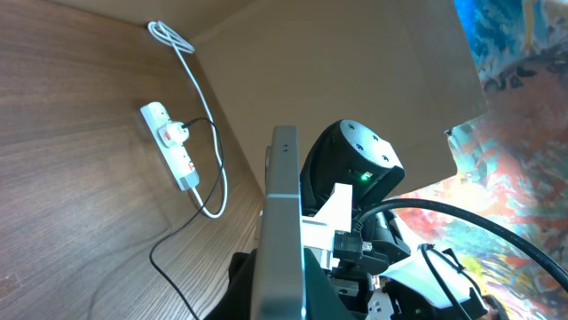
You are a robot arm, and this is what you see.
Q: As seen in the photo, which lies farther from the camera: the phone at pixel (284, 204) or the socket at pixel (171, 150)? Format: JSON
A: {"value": "socket"}
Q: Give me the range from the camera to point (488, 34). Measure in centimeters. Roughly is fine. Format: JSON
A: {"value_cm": 217}
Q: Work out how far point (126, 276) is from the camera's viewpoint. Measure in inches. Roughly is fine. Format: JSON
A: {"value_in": 17}
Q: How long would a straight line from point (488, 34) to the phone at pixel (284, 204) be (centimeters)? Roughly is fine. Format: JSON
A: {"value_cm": 278}
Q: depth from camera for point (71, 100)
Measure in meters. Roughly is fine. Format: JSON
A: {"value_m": 0.47}
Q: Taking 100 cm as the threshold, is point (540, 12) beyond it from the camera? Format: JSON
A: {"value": true}
